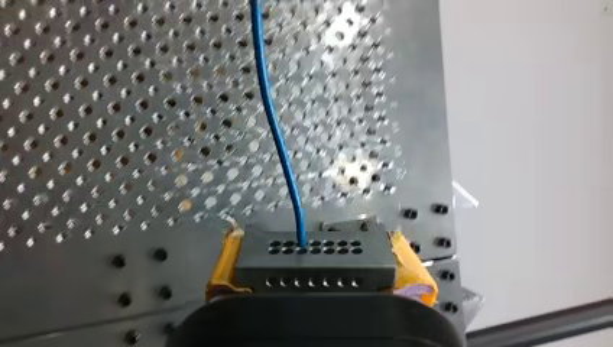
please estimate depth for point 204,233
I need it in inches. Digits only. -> 13.7
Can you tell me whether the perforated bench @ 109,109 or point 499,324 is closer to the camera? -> perforated bench @ 109,109
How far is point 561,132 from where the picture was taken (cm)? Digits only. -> 43.5
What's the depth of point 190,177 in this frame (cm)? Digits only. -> 34.2
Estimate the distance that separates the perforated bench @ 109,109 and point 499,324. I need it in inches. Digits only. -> 16.7
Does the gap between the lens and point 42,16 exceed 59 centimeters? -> No.
